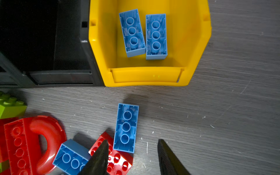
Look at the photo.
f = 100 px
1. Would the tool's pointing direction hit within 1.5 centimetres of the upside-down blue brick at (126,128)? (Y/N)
N.
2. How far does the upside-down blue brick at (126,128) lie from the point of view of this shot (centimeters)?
About 15.0 centimetres.
